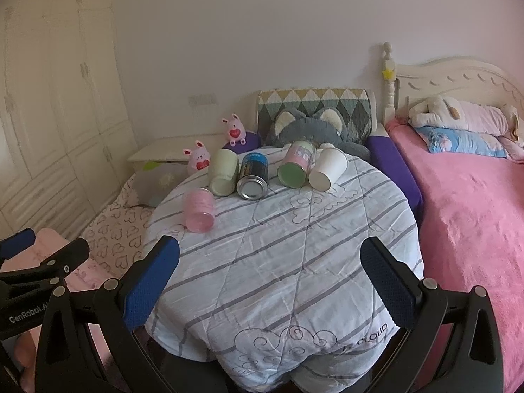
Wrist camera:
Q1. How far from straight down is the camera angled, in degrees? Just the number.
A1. 54

